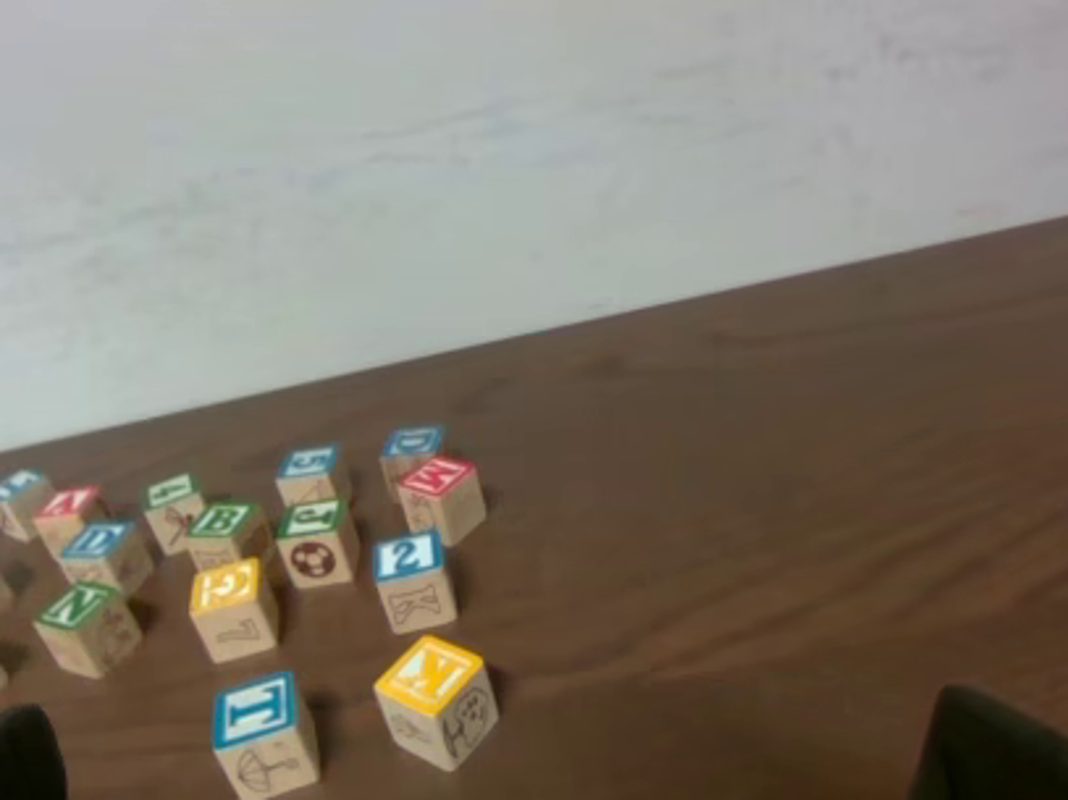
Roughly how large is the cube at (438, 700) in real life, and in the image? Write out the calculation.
Physical size ≈ 4.0 cm
Edge pixels: (398, 660), (478, 740)
Apparent size = √((478 - 398)² + (740 - 660)²) = 113 px
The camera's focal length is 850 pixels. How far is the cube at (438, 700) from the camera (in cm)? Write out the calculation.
Depth = focal length · physical size / apparent size = 850 · 4.0 / 113 = 30.1 cm
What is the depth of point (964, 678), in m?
0.289
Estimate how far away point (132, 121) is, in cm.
53.2
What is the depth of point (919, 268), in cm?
57.8
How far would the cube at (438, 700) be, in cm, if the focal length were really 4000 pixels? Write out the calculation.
Depth = focal length · physical size / apparent size = 4000 · 4.0 / 113 = 141.6 cm
